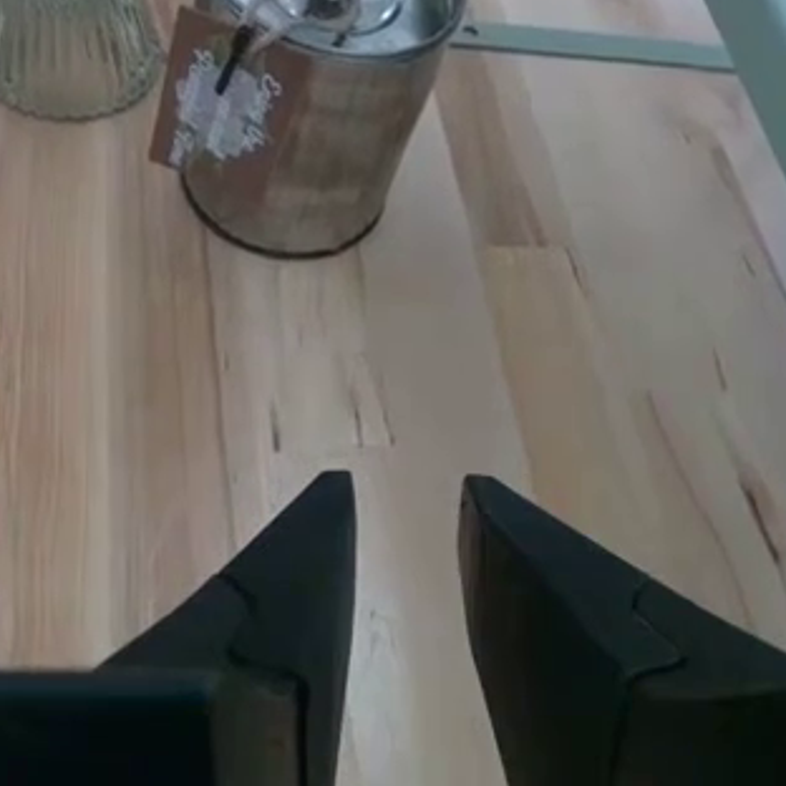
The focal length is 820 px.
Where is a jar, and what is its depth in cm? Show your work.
Pixel: (318, 84)
Edge pixels: (175, 39), (425, 101)
Span in pixels = sqrt((425 - 175)^2 + (101 - 39)^2) = 258 px
Physical span: about 7.2 cm
Distance from the camera = focal length * physical span / span in pixels = 820 * 7.2 / 258 = 22.9 cm
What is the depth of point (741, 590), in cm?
25.9
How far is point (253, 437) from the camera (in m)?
0.25
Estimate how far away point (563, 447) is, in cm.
27.1
